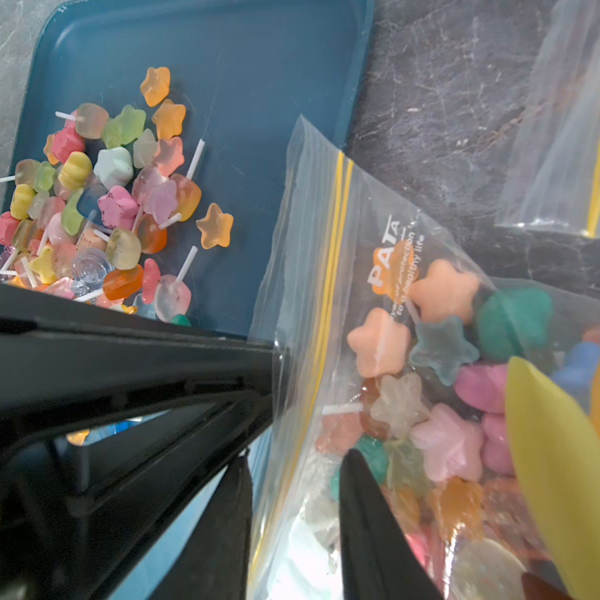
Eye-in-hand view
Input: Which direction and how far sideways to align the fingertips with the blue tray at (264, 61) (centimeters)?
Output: 1.5 to the left
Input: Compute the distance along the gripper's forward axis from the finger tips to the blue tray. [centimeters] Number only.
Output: 13.9
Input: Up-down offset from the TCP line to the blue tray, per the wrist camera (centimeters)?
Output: 10.9 up
